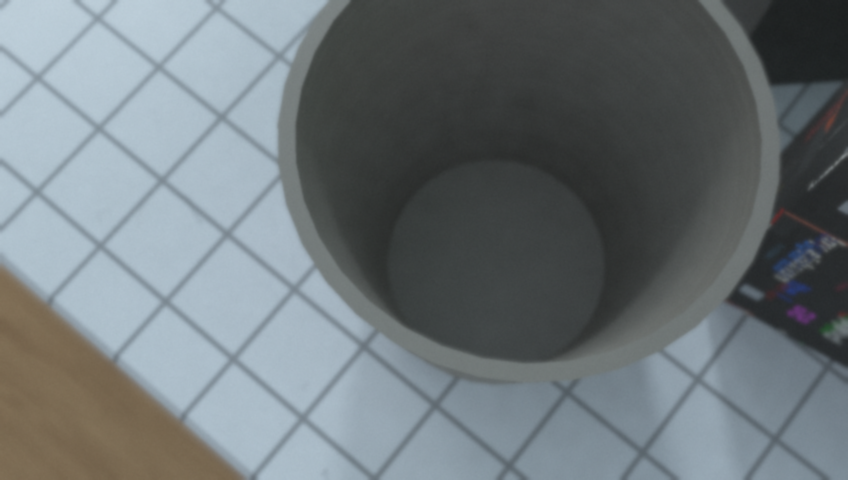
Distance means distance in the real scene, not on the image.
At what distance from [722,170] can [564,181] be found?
0.072 meters

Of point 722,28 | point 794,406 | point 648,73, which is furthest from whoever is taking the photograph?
point 794,406

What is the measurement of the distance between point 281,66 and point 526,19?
86 mm

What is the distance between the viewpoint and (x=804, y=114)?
0.267m

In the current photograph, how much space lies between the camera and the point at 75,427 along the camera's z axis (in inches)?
42.85

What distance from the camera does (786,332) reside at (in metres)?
0.249

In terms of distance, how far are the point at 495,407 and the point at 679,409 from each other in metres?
0.043

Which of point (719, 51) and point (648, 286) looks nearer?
point (719, 51)

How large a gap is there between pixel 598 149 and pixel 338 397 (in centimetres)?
8.3

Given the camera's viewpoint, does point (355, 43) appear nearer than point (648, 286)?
Yes

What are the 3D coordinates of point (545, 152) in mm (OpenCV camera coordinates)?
(29, -21, 251)

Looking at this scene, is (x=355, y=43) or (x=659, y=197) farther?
(x=659, y=197)

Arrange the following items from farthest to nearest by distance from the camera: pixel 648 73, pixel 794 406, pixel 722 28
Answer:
pixel 794 406 > pixel 648 73 > pixel 722 28

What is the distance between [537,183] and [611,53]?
56 mm

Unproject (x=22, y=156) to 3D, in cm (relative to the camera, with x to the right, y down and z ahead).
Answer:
(-10.1, -2.1, 26.5)

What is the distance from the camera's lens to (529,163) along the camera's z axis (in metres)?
0.258

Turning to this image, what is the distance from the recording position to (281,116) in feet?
0.572

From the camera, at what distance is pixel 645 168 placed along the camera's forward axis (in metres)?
0.221

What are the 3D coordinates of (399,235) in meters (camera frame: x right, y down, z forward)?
(-0.006, -0.001, 0.254)

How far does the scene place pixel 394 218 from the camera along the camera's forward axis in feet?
0.829

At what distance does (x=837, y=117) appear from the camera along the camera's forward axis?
0.642ft

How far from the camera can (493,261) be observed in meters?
0.253
